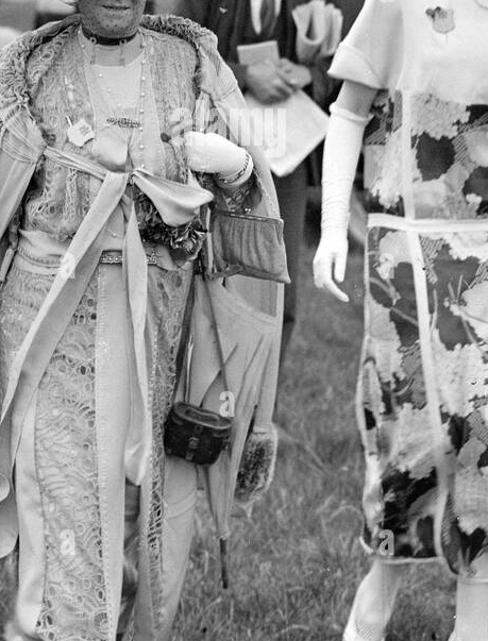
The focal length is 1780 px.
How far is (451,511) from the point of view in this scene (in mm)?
4229

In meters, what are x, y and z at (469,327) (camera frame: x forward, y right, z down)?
(4.08, 0.51, 0.02)

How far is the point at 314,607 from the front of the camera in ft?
15.2

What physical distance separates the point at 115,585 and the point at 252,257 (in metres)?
0.75

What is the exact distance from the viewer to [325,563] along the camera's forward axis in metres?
4.91

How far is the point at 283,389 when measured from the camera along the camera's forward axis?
6448 mm

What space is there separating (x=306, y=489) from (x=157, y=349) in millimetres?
1693

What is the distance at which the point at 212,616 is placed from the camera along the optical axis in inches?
177

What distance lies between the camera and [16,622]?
156 inches

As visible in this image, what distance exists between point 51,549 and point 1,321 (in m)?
0.49

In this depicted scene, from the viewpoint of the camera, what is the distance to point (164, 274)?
3.83 m

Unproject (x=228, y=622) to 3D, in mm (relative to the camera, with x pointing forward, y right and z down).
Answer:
(4448, -40, 740)

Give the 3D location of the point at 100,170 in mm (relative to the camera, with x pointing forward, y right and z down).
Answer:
(3678, -298, -311)

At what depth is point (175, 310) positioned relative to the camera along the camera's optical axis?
3.90m

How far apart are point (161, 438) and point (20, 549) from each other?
0.38 m

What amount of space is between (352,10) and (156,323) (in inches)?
194

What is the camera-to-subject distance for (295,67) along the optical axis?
6011 mm

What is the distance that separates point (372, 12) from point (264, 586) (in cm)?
155
